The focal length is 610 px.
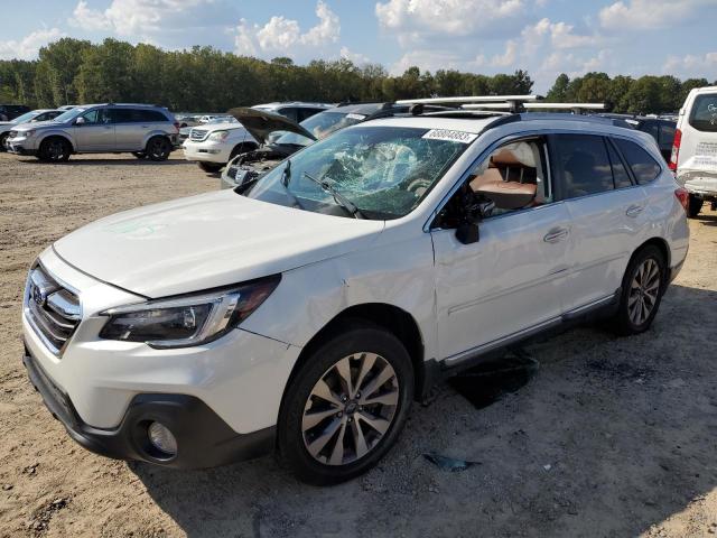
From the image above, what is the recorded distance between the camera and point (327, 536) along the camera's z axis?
2.66 m

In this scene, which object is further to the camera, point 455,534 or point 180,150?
point 180,150

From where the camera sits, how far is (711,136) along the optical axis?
900cm

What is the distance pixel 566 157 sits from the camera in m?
4.07

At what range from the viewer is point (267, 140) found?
7.48 m

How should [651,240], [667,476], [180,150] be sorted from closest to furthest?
[667,476] → [651,240] → [180,150]

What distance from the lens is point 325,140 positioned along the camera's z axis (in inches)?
169

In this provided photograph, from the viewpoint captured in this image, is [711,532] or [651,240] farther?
[651,240]

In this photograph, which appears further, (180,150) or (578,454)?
(180,150)

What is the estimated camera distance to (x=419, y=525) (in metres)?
2.74

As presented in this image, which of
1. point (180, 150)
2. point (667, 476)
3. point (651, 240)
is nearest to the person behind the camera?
point (667, 476)

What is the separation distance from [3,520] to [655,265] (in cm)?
467

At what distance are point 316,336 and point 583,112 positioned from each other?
4043 millimetres

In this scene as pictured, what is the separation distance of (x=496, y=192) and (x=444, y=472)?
1751 millimetres

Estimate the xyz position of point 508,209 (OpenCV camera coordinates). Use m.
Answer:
(0.89, -0.36, 3.63)

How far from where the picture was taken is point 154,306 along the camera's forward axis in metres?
2.45

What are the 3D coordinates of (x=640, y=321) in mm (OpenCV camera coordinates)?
(2281, 422, 4926)

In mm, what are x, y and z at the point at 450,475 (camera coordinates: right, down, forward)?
(471, 1054, 3102)

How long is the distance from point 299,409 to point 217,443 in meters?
0.39

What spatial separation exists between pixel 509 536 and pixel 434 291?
1.19m

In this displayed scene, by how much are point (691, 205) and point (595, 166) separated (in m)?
7.22

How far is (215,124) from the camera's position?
16.2 meters

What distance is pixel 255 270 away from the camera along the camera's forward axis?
102 inches
